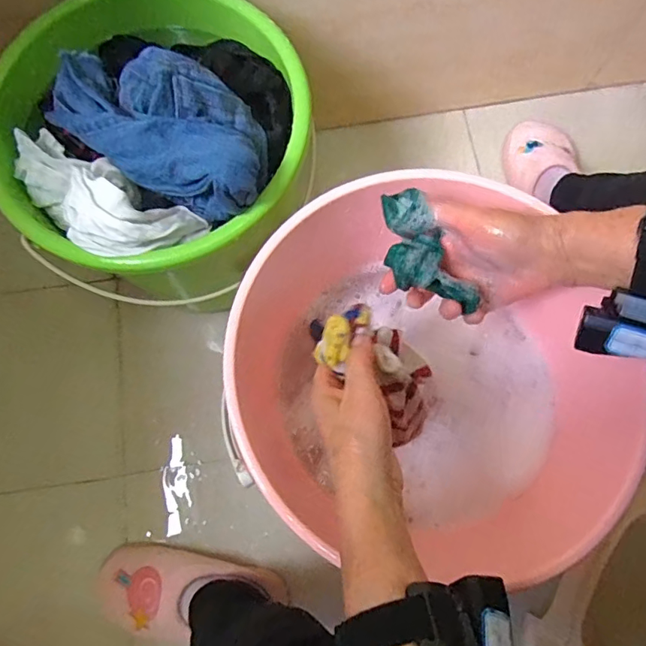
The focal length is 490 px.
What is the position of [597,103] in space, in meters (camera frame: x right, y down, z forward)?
(0.461, -0.369, 0.824)

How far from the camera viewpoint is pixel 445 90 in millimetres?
768

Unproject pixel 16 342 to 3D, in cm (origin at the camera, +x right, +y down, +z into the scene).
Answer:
(-48.4, 3.0, 77.6)

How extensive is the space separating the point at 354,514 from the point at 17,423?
0.646m

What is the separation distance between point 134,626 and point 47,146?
58.2 cm

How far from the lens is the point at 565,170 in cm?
70.2

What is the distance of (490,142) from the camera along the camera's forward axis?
81.2cm

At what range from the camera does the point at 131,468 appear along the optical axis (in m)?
0.711

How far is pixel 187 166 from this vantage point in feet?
1.393

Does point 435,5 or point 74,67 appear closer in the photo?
point 74,67

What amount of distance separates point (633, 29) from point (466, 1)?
291 mm

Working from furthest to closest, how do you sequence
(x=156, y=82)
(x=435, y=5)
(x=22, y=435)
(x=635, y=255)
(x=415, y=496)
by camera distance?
(x=22, y=435)
(x=435, y=5)
(x=415, y=496)
(x=156, y=82)
(x=635, y=255)

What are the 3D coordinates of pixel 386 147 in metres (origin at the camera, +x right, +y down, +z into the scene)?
(0.103, -0.283, 0.793)

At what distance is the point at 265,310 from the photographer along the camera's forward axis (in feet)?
2.103

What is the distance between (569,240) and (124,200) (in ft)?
1.178

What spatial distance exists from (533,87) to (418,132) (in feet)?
0.657

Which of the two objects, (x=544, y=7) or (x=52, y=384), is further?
(x=52, y=384)

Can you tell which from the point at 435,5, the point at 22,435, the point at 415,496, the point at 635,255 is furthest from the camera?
the point at 22,435

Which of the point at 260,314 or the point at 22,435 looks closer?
the point at 260,314

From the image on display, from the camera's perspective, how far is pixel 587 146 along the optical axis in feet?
2.643

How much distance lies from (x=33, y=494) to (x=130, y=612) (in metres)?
0.219

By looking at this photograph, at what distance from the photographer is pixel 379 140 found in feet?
2.606

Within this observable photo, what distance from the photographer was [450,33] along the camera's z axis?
66.8 centimetres
